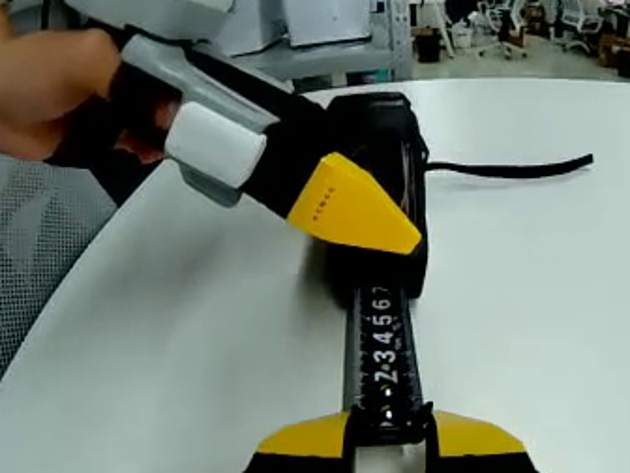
Which is the more distant of the point at (248, 36) and the point at (90, 36)? the point at (248, 36)
Checking: how far is the point at (344, 203) from my camera right now? 151 millimeters
What's the camera depth reading for the point at (351, 359)? 139 millimeters
For this image, determine the depth of the point at (330, 361). 166 millimeters
Give the 3D distance separating the point at (90, 36) and the point at (248, 36). 1190 millimeters
the depth at the point at (389, 216)? 154 millimeters
what is distance of the point at (525, 355) to the camera 144 millimeters
